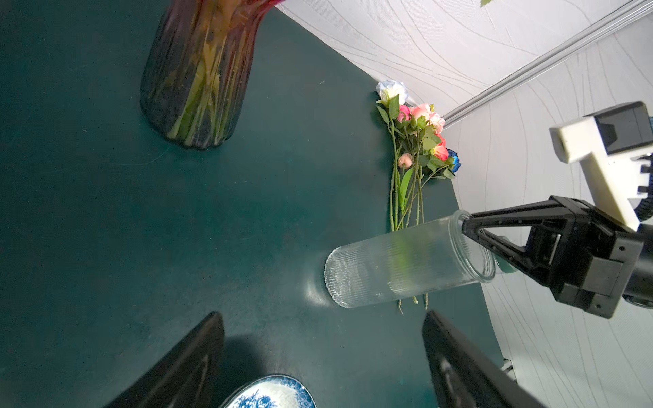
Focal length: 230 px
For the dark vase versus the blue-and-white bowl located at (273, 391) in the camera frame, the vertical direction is up.
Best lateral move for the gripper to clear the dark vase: right.
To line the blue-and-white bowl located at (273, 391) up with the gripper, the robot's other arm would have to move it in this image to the right.
